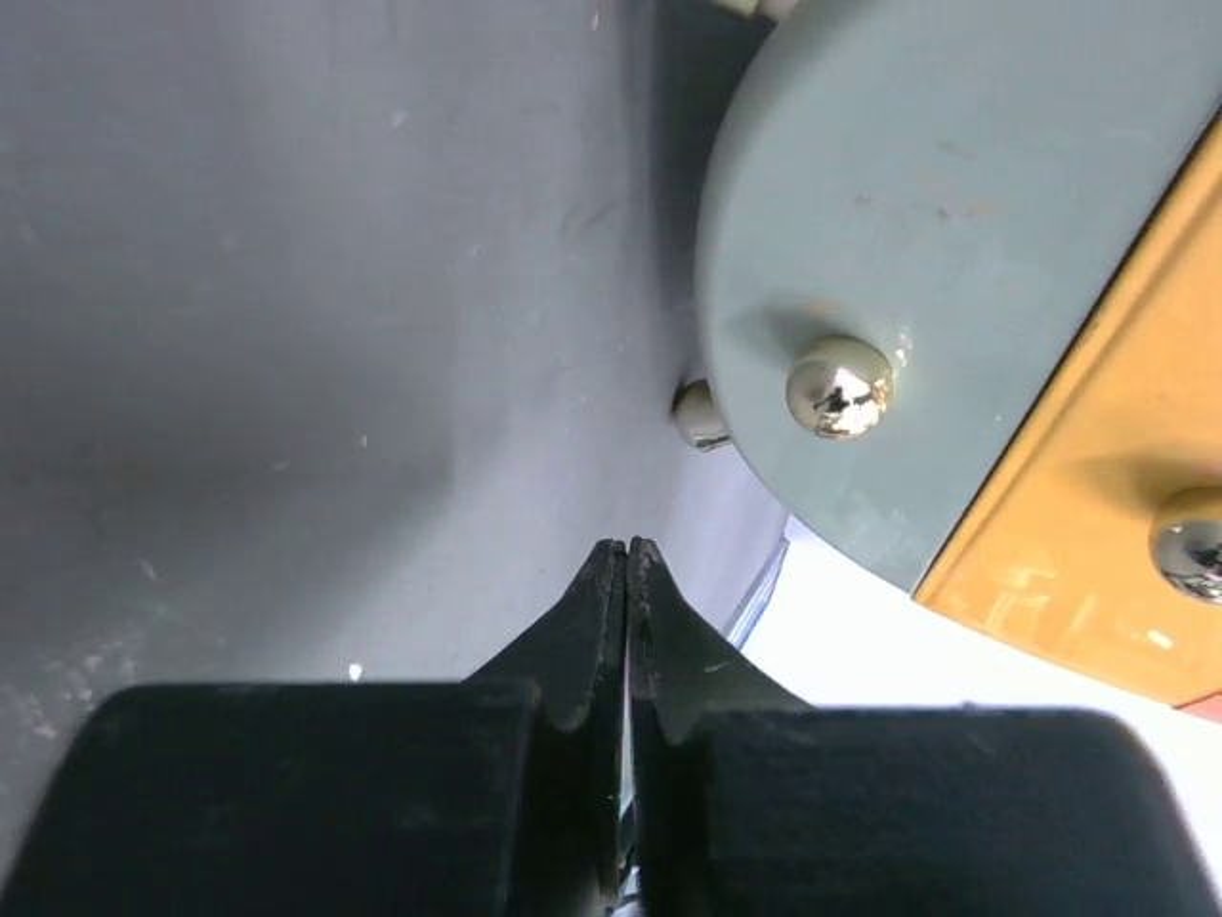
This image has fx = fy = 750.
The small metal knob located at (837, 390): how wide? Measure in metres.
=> 0.022 m
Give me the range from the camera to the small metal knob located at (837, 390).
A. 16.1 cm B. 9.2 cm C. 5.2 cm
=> A.
